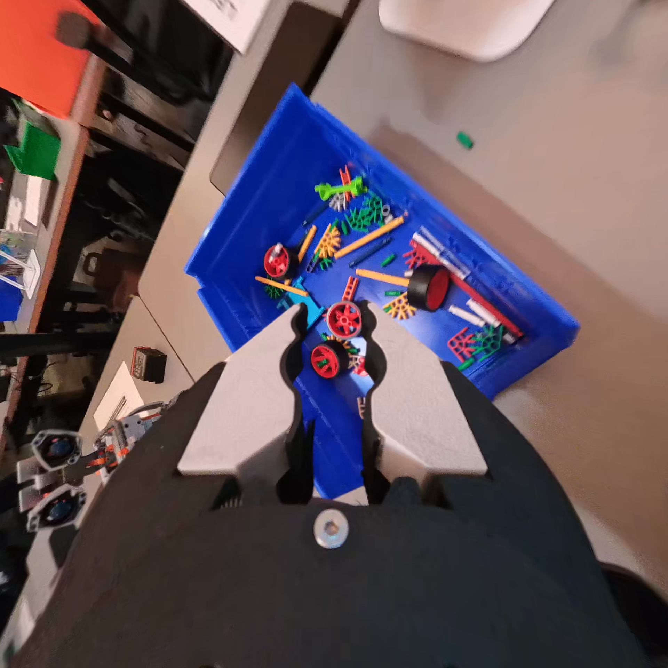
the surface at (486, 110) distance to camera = 0.255 m.
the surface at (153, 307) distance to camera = 0.535 m.
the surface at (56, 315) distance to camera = 1.809 m.
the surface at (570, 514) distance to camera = 0.055 m.
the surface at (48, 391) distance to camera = 2.351 m.
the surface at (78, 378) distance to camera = 2.473 m.
